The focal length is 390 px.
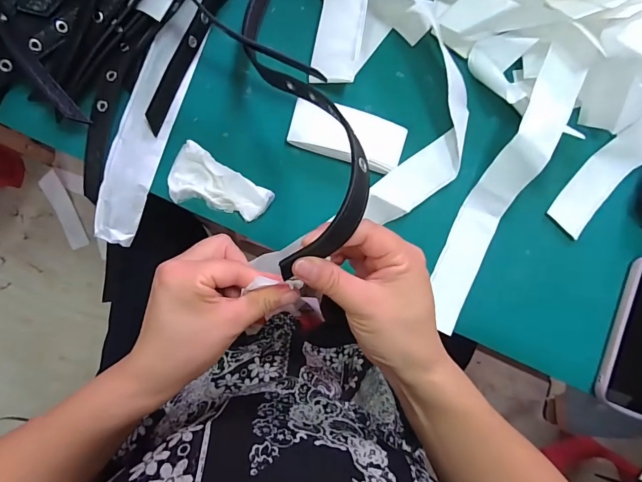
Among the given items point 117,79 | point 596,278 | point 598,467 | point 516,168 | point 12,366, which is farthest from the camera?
point 598,467

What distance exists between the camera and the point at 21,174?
0.996 metres

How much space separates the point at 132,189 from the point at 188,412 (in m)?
0.216

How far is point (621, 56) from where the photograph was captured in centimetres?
41.1

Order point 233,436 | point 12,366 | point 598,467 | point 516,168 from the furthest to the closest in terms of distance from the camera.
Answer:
point 598,467 → point 12,366 → point 516,168 → point 233,436

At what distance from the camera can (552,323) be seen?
1.494 ft

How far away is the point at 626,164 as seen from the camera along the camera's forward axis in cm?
47.7

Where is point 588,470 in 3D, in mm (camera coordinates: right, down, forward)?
(836, 721, 1273)

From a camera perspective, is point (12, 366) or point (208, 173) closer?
point (208, 173)

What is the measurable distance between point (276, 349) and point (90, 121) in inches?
12.27

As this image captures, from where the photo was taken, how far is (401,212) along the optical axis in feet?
1.337

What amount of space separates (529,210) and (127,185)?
422 millimetres

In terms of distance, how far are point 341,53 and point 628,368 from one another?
0.509 metres

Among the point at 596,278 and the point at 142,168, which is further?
the point at 596,278

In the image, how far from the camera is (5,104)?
0.347 m

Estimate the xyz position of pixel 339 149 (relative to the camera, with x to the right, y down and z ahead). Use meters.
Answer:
(0.018, -0.091, 0.391)

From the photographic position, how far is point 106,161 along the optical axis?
35.7 centimetres

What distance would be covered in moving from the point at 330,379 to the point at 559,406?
3.039 feet

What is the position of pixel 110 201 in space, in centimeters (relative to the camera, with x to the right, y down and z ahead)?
(-20.3, -3.8, 36.3)

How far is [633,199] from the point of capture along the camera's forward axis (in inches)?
18.86

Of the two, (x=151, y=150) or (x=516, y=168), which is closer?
(x=151, y=150)

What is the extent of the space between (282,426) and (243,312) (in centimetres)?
8.0

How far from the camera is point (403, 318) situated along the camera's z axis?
24.1cm
